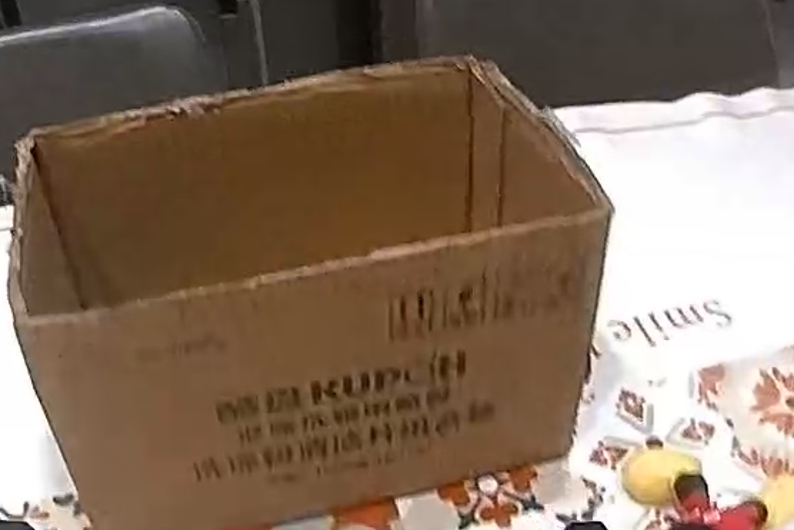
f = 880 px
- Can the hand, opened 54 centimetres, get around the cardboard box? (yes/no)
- Yes
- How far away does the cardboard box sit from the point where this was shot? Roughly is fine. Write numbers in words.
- Thirty-one centimetres
